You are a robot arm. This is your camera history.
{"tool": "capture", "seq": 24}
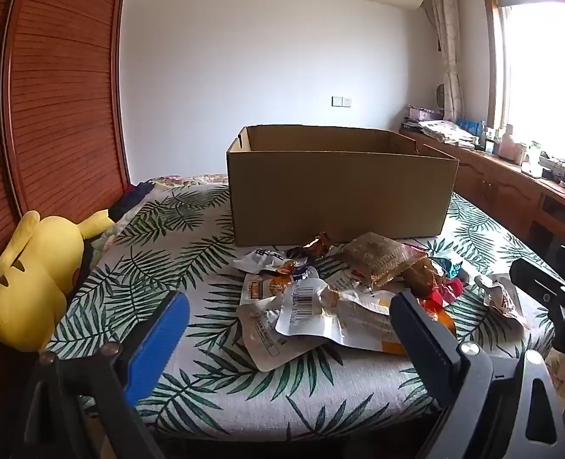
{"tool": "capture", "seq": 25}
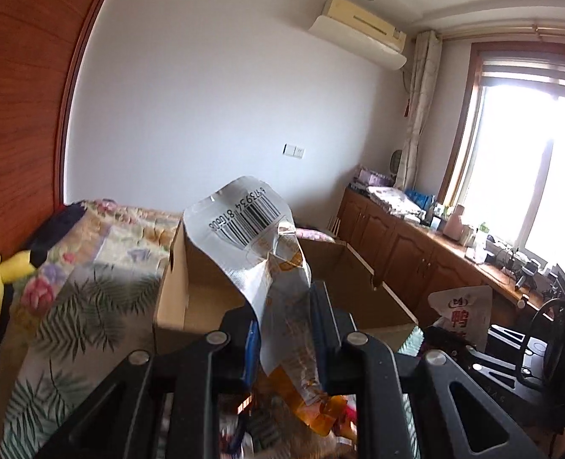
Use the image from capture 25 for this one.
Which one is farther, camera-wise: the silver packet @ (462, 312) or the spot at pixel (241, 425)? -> the spot at pixel (241, 425)
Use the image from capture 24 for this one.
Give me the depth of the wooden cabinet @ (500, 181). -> 1054 mm
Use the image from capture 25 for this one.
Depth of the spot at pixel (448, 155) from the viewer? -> 1686 mm
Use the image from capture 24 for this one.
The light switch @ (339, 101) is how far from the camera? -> 1954 mm
